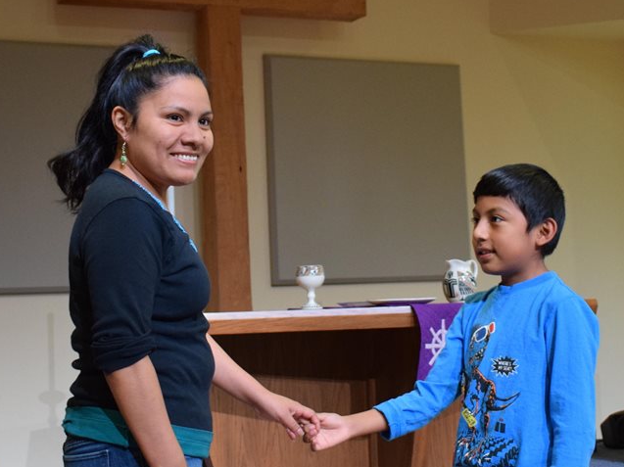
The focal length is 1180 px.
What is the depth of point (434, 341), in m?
3.697
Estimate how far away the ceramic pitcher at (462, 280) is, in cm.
401.2
